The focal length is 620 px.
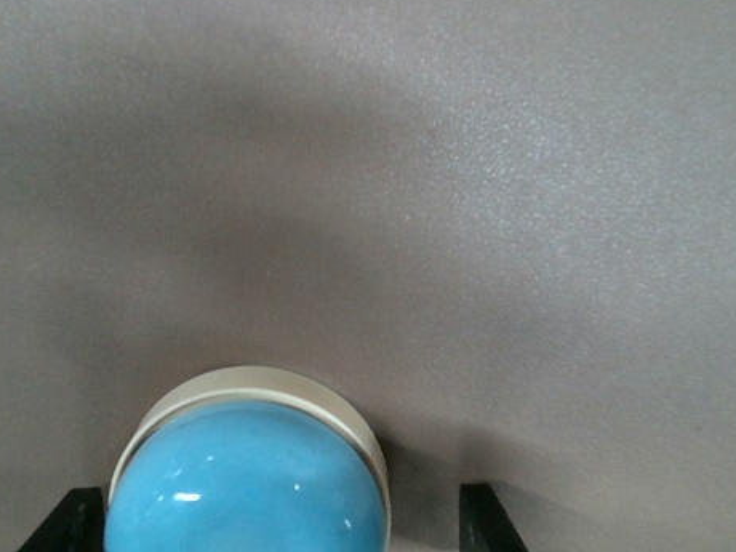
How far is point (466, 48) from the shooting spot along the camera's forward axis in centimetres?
12.9

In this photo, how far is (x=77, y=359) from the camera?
139mm

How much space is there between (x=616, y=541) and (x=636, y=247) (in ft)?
0.234

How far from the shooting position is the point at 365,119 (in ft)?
0.430

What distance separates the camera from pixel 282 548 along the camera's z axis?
0.365 feet

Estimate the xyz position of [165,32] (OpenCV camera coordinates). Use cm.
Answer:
(-4.2, -5.1, 12.6)

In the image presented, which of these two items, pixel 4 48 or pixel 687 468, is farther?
pixel 687 468

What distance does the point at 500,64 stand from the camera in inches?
5.11

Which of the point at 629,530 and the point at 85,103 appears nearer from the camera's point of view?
the point at 85,103

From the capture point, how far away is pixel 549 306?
0.140m

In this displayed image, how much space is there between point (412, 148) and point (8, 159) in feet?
0.289

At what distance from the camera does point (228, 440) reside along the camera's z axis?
0.118 m

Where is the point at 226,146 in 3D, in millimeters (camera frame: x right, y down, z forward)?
(-30, -28, 131)

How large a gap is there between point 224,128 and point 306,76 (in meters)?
0.021

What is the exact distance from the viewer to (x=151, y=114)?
0.129m

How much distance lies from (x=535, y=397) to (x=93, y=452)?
10.5 centimetres

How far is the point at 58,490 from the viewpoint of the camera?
14.5cm

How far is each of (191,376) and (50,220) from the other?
0.155 feet

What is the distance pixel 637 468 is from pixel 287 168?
106 millimetres

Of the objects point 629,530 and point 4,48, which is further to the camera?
point 629,530

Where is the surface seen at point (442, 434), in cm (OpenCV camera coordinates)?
(1.7, 3.7, 14.6)
